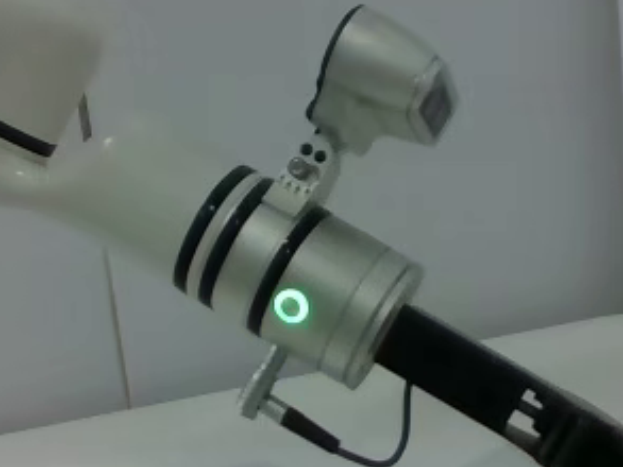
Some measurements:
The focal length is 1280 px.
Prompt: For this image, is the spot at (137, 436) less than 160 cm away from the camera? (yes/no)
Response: Yes.

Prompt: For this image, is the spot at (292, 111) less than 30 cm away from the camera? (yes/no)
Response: No.

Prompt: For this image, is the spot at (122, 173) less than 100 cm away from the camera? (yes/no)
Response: Yes.

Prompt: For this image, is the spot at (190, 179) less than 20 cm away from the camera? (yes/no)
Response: No.

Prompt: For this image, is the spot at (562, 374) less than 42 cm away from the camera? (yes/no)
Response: No.

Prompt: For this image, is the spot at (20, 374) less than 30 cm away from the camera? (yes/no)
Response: No.

